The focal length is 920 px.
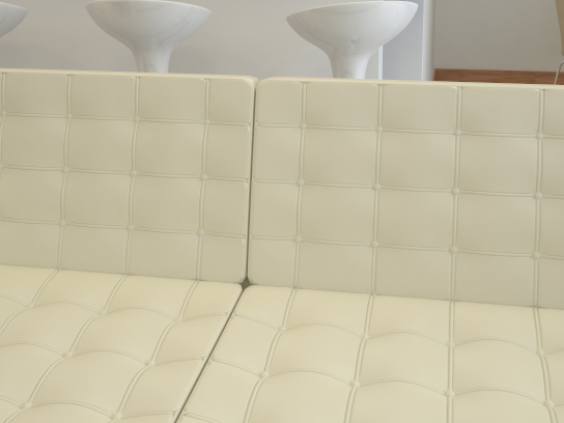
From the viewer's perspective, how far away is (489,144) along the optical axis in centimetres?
211

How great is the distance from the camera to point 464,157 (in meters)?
2.13

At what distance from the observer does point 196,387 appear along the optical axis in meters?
1.81

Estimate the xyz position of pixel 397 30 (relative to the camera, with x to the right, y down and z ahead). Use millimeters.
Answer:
(392, -611, 3073)

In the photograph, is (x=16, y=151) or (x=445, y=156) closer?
(x=445, y=156)

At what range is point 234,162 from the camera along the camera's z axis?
2.22m

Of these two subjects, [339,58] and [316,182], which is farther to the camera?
[339,58]

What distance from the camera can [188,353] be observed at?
6.36 feet

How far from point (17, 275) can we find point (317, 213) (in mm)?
759

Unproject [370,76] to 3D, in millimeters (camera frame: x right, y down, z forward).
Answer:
(347, -528, 3567)

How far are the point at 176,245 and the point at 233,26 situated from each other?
5.15 feet

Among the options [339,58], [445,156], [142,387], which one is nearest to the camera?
[142,387]

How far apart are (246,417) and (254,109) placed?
0.78 meters

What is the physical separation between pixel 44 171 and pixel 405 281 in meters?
0.94

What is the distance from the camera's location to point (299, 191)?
2206 millimetres

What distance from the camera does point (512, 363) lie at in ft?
6.21

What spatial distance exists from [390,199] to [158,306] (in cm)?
59

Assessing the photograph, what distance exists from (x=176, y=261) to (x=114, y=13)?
120 cm

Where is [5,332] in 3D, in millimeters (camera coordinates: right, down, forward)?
(-605, 263, 2035)

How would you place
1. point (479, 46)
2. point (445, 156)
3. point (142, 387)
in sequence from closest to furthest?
point (142, 387), point (445, 156), point (479, 46)

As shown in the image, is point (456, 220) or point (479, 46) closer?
point (456, 220)

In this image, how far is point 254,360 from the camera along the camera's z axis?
1.93 m

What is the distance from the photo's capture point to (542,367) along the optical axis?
1.88m
